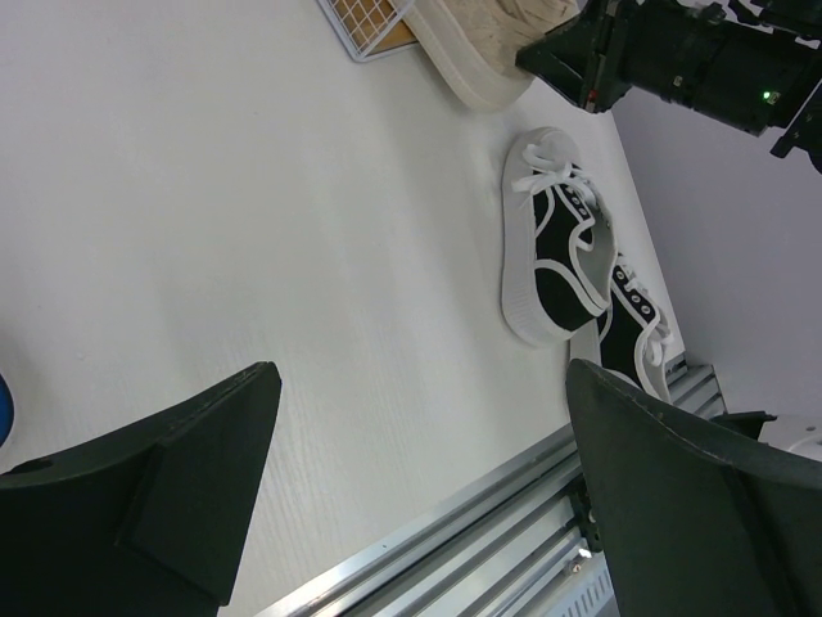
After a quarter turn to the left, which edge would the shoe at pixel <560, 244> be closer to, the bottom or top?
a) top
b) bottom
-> a) top
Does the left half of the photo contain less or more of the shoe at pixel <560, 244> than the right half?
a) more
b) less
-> b) less
